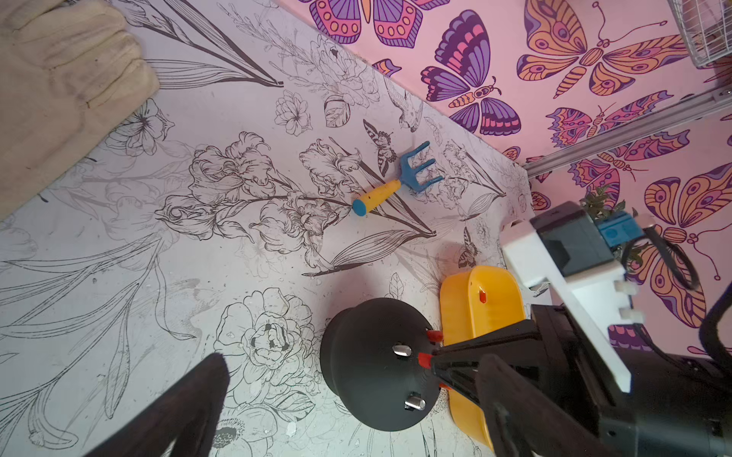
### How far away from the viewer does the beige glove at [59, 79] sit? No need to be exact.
0.22 m.

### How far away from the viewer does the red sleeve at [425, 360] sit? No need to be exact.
0.22 m.

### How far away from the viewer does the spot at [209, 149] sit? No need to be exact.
0.28 m.

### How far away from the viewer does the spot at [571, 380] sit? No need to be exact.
0.15 m.

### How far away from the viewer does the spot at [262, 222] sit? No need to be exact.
0.30 m.

